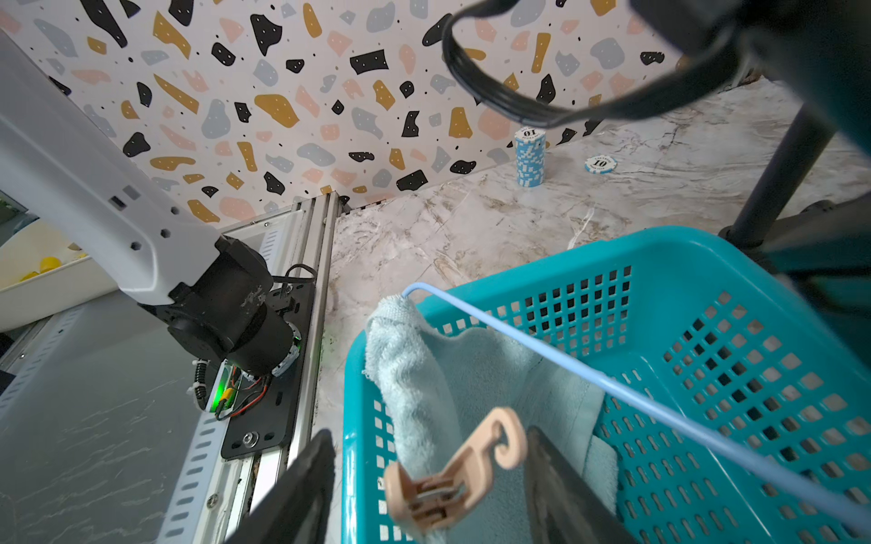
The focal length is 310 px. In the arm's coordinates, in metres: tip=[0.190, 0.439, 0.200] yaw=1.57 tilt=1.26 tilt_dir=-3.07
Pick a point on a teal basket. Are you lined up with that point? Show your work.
Teal basket: pixel (658, 304)
Where the gripper would land if it went straight down: (485, 533)
Error right in the picture ~ 0.152 m
Error up in the picture ~ 0.117 m
Picture right, in the arm's axes = (cos(yaw), sin(yaw)) = (cos(1.57), sin(1.57)) = (0.001, 1.000)
Picture up, in the arm's axes = (-sin(yaw), cos(yaw)) = (-1.000, 0.001)
Move = error right * picture right + error up * picture up = 0.152 * (0.001, 1.000) + 0.117 * (-1.000, 0.001) = (-0.117, 0.152) m
New position = tip + move = (0.190, 0.439) + (-0.117, 0.152) = (0.073, 0.591) m
Length of the move = sqrt((-0.117)**2 + 0.152**2) = 0.192 m
Lined up (within 0.02 m)? 0.192 >= 0.02, so no
